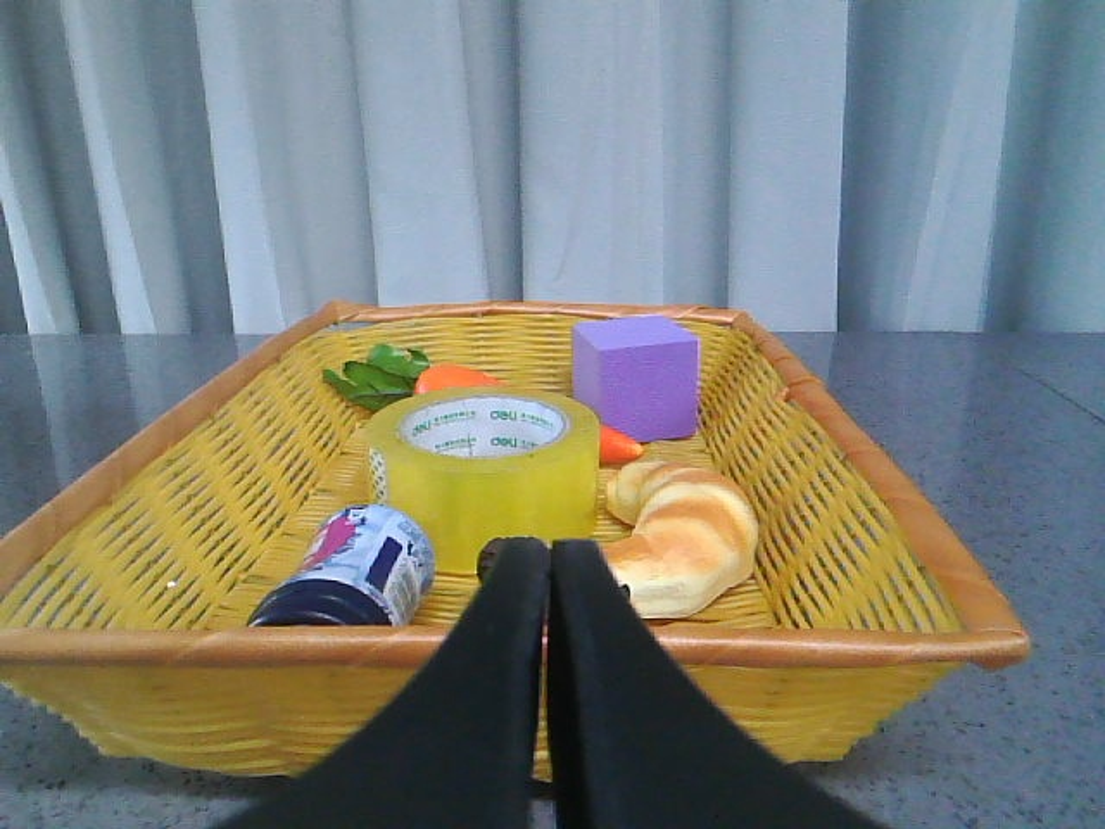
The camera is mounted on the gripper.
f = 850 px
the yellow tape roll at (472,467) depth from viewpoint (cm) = 35.4
